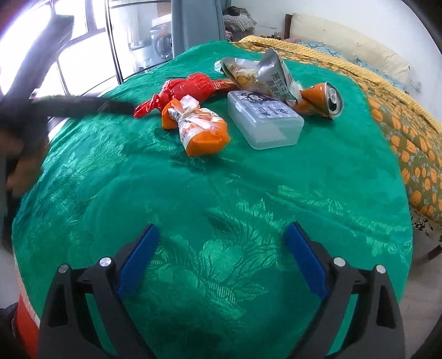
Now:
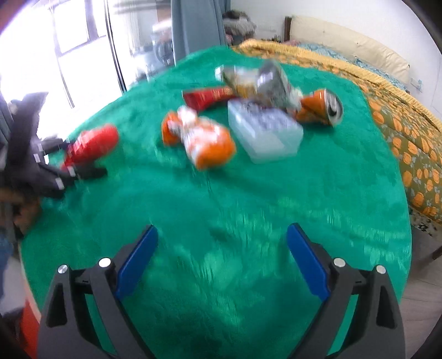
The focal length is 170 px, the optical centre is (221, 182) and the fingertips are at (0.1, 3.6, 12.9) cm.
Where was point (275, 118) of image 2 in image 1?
[275, 108]
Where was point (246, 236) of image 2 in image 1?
[247, 224]
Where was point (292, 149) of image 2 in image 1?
[292, 139]
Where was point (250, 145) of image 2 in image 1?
[249, 134]
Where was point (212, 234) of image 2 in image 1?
[211, 221]
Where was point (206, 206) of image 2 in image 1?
[205, 194]
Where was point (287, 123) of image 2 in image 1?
[288, 114]
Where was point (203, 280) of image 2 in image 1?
[202, 272]
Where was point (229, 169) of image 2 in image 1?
[228, 158]
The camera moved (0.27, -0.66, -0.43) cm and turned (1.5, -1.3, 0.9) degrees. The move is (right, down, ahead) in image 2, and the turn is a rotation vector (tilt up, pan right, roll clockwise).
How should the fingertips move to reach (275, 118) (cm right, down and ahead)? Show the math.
In image 1: (275, 108)
Lens distortion: too large to triangulate
Depth by eye ~ 16.8 cm
Right of the camera ~ 5.8 cm
Down from the camera ~ -6.9 cm
From the fingertips = (right, down, depth) - fingertips = (5.8, -6.9, 16.8) - (0.1, 3.6, 12.9) = (5.7, -10.5, 3.9) cm
Between the fingers? no
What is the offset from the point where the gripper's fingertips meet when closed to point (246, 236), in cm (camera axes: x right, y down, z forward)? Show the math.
In image 1: (247, 224)
Lens distortion: small
With the camera's turn undone = (247, 224) rotated by (-1.5, 1.3, -0.9) degrees = (252, 228)
Disparity in y = 228 - 236 = -8 px, too small to triangulate
Depth by eye ~ 11.8 cm
Right of the camera ~ 1.8 cm
Down from the camera ~ 3.9 cm
From the fingertips = (right, down, depth) - fingertips = (1.8, 3.9, 11.8) - (0.1, 3.6, 12.9) = (1.7, 0.3, -1.1) cm
Between the fingers? yes
